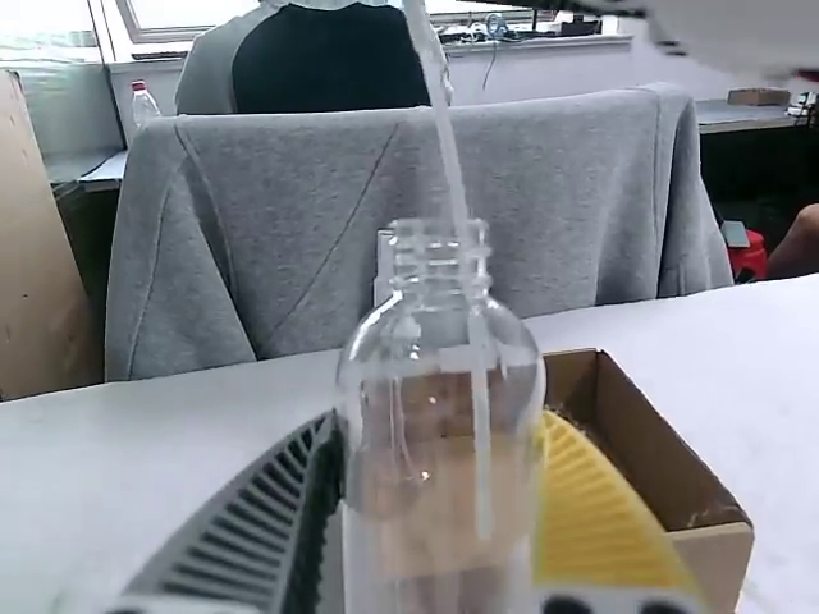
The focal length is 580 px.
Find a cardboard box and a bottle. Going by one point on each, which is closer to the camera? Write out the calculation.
Cardboard box: at (49, 339), depth: about 106.0 cm
Bottle: at (419, 555), depth: about 11.4 cm
Comparison: 11.4 < 106.0
Closer to the camera: bottle
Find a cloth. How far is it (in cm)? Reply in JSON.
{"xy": [251, 216], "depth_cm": 44.7}
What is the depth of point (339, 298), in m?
0.492
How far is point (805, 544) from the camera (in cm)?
28.5
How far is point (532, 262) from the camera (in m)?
0.518
